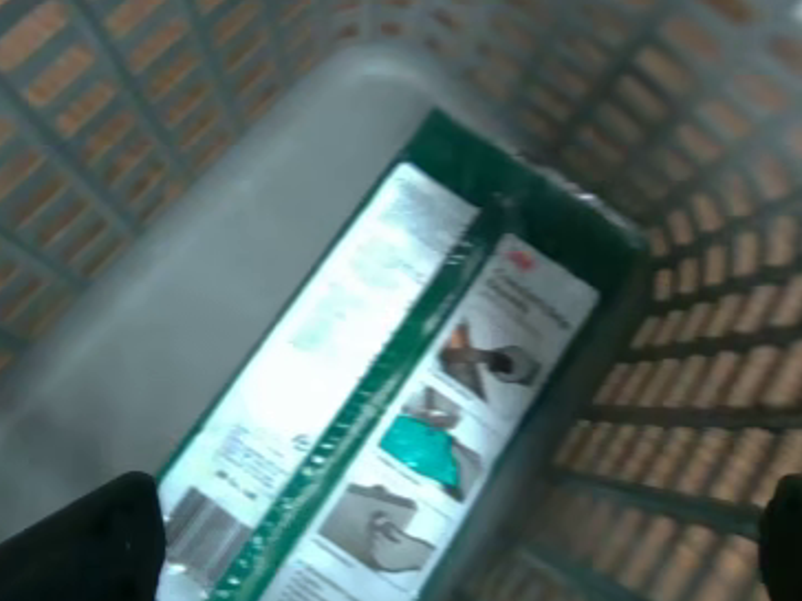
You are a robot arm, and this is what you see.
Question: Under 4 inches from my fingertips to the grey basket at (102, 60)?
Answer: no

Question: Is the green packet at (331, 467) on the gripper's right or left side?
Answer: left

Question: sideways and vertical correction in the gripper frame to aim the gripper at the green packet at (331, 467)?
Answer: left 59 millimetres, then down 167 millimetres

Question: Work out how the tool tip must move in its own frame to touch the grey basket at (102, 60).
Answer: left 120 millimetres, then up 27 millimetres, then forward 176 millimetres

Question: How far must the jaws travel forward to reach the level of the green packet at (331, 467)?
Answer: 192 millimetres

